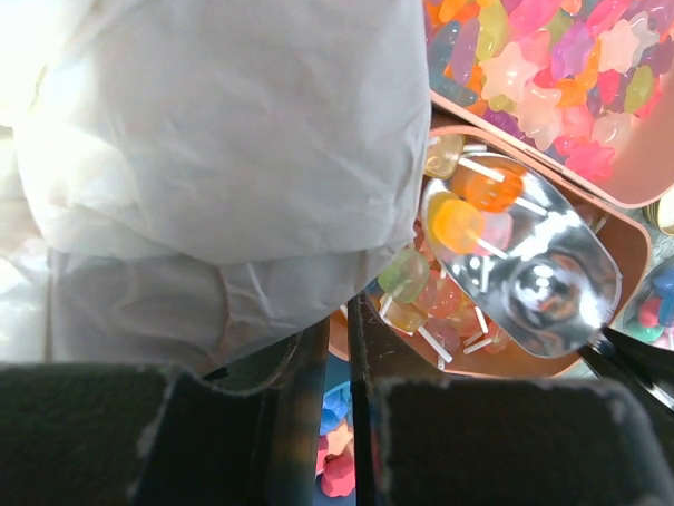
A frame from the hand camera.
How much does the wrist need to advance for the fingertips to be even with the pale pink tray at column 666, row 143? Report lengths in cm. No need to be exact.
10
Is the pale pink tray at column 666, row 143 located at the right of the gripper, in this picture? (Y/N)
Y.
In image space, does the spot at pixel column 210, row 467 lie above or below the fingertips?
Below.
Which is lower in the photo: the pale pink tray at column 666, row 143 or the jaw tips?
The jaw tips.
